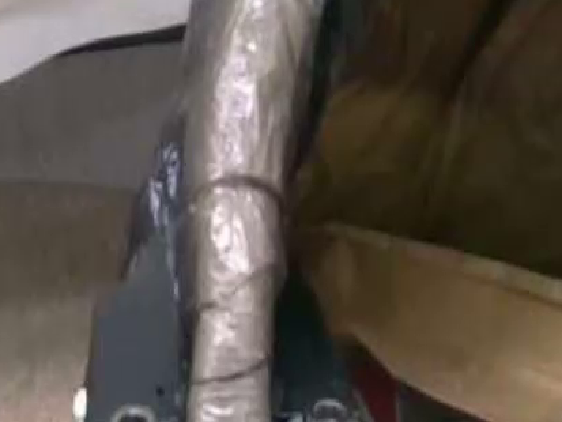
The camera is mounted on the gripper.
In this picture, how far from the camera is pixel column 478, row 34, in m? 0.213 metres from the camera.
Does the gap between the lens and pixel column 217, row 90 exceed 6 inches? no
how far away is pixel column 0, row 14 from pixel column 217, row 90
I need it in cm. Just about 27.9 centimetres.
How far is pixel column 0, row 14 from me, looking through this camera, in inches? 13.7 inches.
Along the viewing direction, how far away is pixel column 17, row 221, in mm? The camera is 590 millimetres from pixel column 17, row 221.
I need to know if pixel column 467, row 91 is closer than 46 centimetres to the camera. yes
